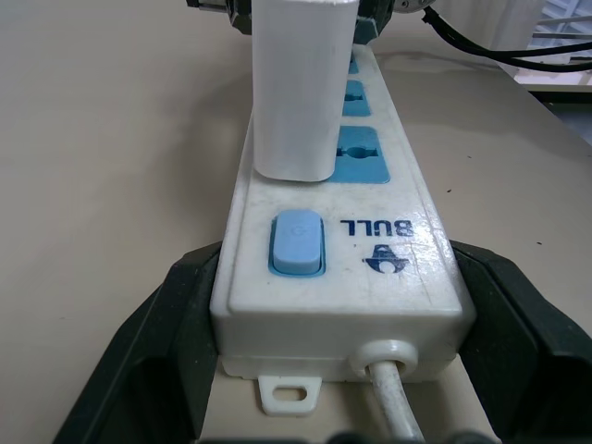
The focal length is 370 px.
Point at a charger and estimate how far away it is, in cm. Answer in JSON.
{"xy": [298, 88], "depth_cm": 8.5}
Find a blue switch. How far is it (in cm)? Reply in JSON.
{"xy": [296, 242], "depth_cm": 8.4}
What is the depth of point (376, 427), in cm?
8.9
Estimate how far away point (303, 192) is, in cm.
10.1
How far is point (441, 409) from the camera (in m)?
0.091
